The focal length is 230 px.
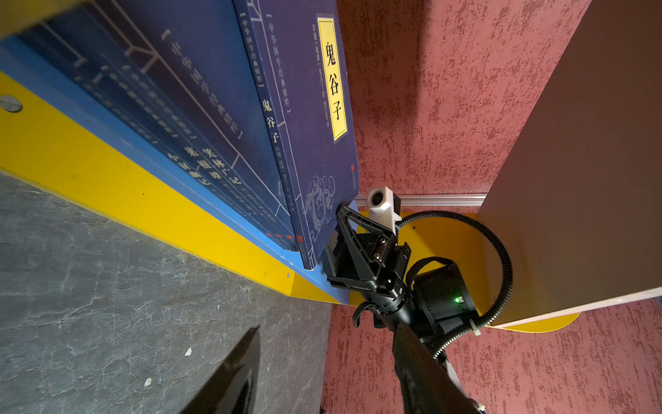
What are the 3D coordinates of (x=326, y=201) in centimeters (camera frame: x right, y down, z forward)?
(-0.2, -0.3, 22.0)

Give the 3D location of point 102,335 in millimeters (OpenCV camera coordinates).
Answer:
(-202, 109, 208)

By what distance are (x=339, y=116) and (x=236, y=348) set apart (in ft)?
0.62

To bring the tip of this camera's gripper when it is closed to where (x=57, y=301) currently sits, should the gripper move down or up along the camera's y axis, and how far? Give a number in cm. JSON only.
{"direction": "down", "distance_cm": 1.9}

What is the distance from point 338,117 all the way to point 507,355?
0.89m

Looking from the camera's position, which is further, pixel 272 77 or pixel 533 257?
pixel 533 257

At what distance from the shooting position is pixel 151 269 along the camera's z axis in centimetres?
24.8

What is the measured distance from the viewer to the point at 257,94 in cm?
13.0

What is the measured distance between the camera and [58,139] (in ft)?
0.56

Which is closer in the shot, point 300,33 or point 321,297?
point 300,33

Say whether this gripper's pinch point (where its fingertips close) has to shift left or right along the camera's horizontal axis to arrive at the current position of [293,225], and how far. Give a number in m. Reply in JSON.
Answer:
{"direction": "left", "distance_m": 0.026}

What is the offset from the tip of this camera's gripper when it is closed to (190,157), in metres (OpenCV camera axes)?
(-0.069, -0.073, 0.023)

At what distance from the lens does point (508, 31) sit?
15.00 inches

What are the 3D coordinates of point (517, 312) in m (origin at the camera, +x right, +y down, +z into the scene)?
(0.248, 0.131, 0.305)

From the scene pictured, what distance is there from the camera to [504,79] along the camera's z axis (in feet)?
1.49

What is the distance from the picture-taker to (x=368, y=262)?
0.25 meters

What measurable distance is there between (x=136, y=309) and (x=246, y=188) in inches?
8.16

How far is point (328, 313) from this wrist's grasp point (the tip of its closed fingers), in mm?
773

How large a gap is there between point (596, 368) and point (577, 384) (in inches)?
2.70

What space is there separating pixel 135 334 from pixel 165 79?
258 millimetres

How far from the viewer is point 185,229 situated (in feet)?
0.89

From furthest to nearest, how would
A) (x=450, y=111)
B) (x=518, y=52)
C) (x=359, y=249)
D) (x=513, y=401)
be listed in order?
(x=513, y=401)
(x=450, y=111)
(x=518, y=52)
(x=359, y=249)

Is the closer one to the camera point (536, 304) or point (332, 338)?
point (536, 304)

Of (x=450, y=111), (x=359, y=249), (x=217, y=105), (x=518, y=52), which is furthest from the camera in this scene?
(x=450, y=111)

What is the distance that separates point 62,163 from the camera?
0.17 metres

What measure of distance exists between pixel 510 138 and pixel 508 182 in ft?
1.17

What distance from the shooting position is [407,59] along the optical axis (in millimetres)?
447
